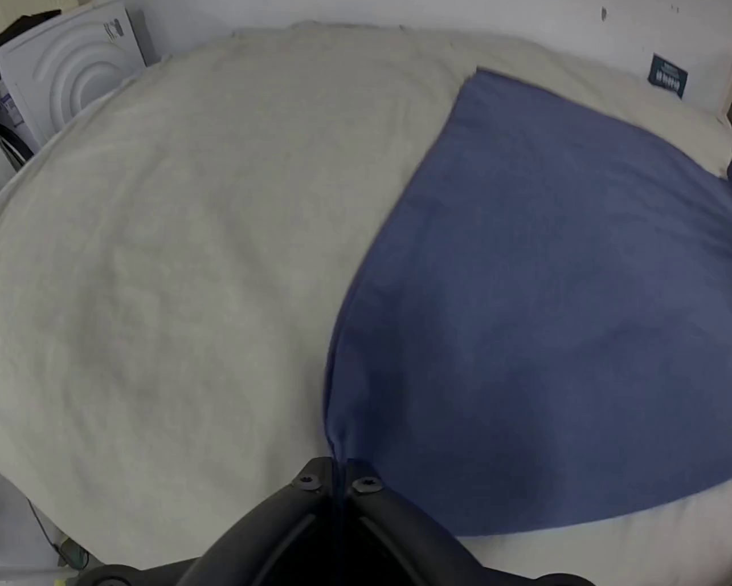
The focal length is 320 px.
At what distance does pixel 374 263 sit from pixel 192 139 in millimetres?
267

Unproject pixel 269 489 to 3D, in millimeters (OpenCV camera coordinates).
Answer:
(-38, 79, 111)

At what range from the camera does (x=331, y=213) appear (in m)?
0.204

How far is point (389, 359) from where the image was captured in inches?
5.60

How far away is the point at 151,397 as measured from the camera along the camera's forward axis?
134 mm

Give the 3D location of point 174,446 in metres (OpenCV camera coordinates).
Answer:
(-0.087, 0.069, 0.120)

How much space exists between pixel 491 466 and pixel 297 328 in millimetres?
109

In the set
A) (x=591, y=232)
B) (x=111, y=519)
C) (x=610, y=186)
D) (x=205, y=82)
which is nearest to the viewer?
(x=111, y=519)

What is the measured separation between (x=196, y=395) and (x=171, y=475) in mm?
40

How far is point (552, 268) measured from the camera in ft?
0.565

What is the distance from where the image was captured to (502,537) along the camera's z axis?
10.0cm

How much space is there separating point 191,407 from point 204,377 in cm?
1.7

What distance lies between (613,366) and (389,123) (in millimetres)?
260

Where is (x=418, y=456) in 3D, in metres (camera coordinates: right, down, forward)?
(0.022, 0.065, 0.119)

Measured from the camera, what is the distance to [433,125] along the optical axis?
271 mm

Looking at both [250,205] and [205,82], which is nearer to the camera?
[250,205]

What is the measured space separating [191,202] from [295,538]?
0.787 ft

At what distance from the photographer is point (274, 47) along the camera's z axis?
0.550 meters

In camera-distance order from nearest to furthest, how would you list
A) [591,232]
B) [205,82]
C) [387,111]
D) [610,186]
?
[591,232], [610,186], [387,111], [205,82]

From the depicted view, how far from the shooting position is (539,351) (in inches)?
5.62

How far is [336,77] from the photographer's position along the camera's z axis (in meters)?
0.366

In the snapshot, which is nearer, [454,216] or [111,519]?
[111,519]

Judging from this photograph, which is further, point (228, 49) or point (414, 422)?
point (228, 49)
